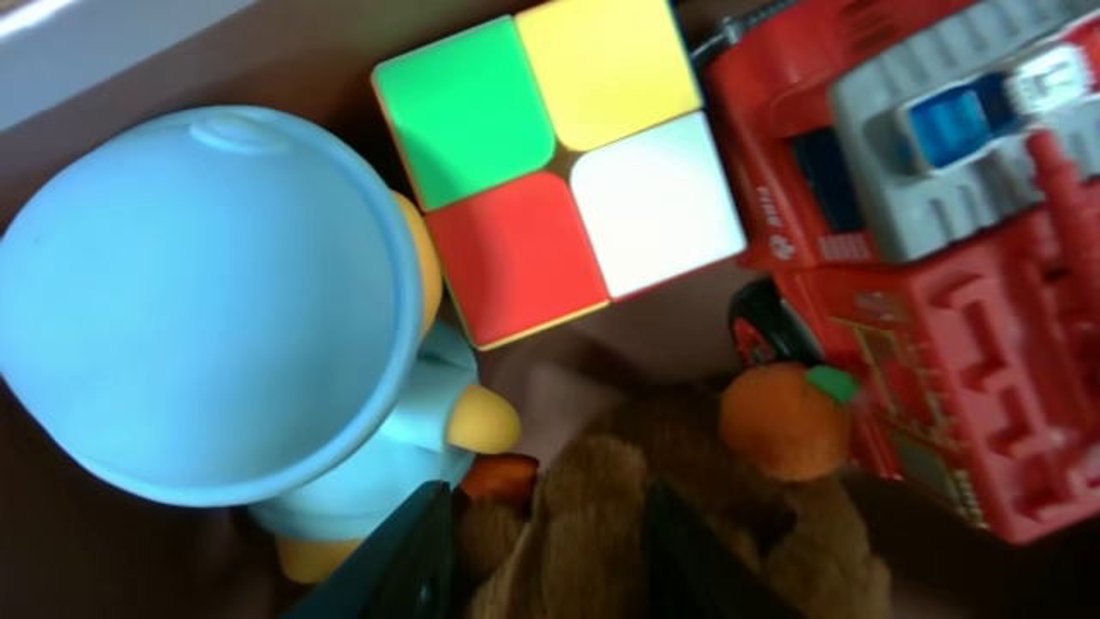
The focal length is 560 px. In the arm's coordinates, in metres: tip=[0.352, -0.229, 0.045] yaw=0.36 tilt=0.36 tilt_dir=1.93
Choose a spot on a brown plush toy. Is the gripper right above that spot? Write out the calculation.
Brown plush toy: pixel (552, 561)
Spot straight below the gripper: (546, 508)
Error right in the picture ≈ 0.001 m
Error up in the picture ≈ -0.003 m
Picture right, in the arm's axes = (cos(yaw), sin(yaw)) = (cos(0.36), sin(0.36)) = (0.936, 0.352)
Picture up, in the arm's axes = (-sin(yaw), cos(yaw)) = (-0.352, 0.936)
Move = error right × picture right + error up × picture up = 0.001 × (0.936, 0.352) + (-0.003) × (-0.352, 0.936) = (0.002, -0.002) m
New position = tip + move = (0.352, -0.229) + (0.002, -0.002) = (0.354, -0.231) m
Length of the move = √(0.002² + (-0.002)²) = 0.003 m
Lined up (within 0.02 m)? 0.003 < 0.02, so yes
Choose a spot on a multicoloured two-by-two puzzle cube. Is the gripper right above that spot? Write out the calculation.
Multicoloured two-by-two puzzle cube: pixel (547, 121)
Spot straight below the gripper: (546, 508)
Error right in the picture ≈ 0.000 m
Error up in the picture ≈ 0.064 m
Picture right, in the arm's axes = (cos(yaw), sin(yaw)) = (cos(0.36), sin(0.36)) = (0.936, 0.352)
Picture up, in the arm's axes = (-sin(yaw), cos(yaw)) = (-0.352, 0.936)
Move = error right × picture right + error up × picture up = 0.000 × (0.936, 0.352) + 0.064 × (-0.352, 0.936) = (-0.023, 0.060) m
New position = tip + move = (0.352, -0.229) + (-0.023, 0.060) = (0.329, -0.169) m
Length of the move = √((-0.023)² + 0.060²) = 0.064 m
Lined up (within 0.02 m)? 0.064 ≥ 0.02, so no
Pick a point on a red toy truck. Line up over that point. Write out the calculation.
Red toy truck: pixel (906, 110)
Spot straight below the gripper: (546, 508)
Error right in the picture ≈ 0.048 m
Error up in the picture ≈ 0.062 m
Picture right, in the arm's axes = (cos(yaw), sin(yaw)) = (cos(0.36), sin(0.36)) = (0.936, 0.352)
Picture up, in the arm's axes = (-sin(yaw), cos(yaw)) = (-0.352, 0.936)
Move = error right × picture right + error up × picture up = 0.048 × (0.936, 0.352) + 0.062 × (-0.352, 0.936) = (0.023, 0.075) m
New position = tip + move = (0.352, -0.229) + (0.023, 0.075) = (0.375, -0.154) m
Length of the move = √(0.023² + 0.075²) = 0.078 m
Already lined up (within 0.02 m)? 0.078 ≥ 0.02, so no
